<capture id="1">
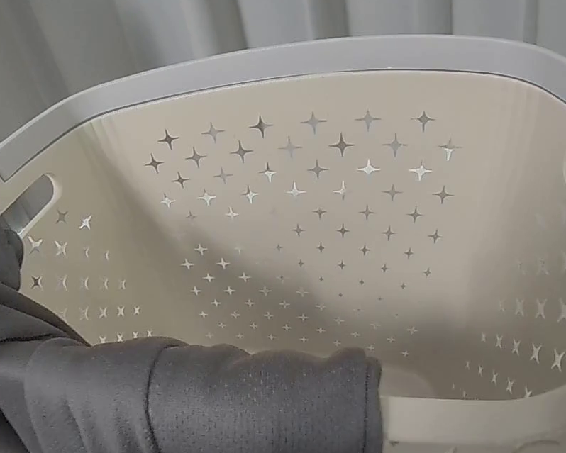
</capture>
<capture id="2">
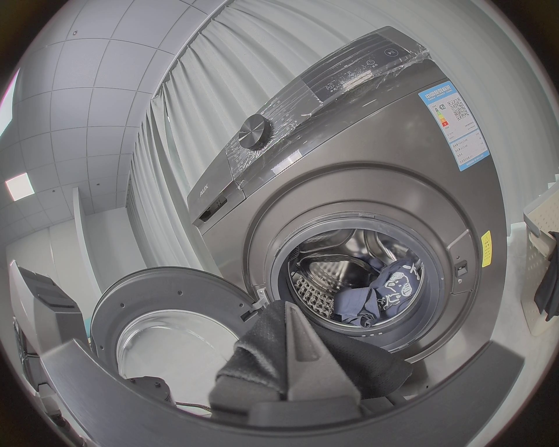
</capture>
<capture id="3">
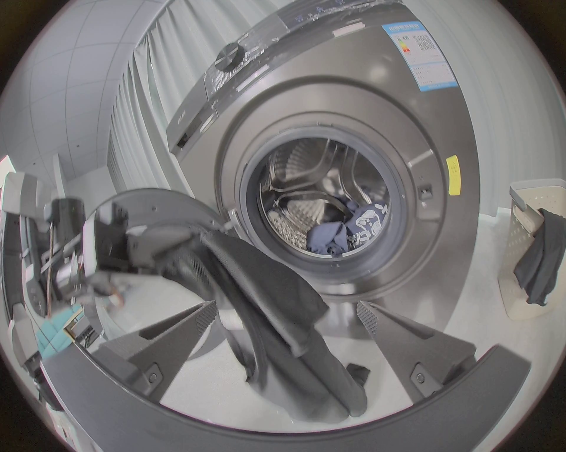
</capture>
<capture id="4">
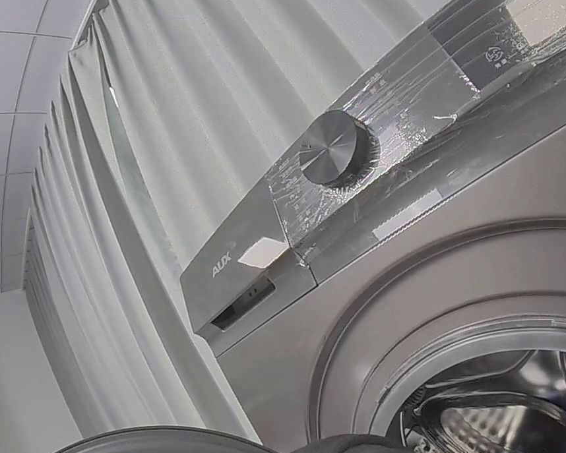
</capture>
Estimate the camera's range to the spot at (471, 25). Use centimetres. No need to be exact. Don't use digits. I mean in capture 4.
twenty-one centimetres
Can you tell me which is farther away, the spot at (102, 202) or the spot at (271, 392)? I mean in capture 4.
the spot at (102, 202)
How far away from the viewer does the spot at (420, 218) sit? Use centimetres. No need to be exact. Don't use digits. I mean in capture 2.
sixteen centimetres
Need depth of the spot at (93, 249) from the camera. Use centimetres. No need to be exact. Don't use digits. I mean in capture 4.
one hundred seventy-three centimetres
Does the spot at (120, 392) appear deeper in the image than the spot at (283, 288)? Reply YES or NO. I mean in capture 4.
YES
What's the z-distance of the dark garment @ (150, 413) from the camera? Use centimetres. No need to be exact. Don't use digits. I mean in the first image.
nine centimetres
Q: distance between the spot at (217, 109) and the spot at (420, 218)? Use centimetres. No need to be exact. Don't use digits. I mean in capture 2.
one hundred thirty-one centimetres
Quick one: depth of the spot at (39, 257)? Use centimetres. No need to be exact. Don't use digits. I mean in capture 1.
twenty-five centimetres
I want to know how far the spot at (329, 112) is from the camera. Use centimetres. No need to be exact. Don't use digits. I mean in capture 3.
nineteen centimetres
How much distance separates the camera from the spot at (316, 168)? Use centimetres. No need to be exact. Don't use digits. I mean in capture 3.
fifty-one centimetres
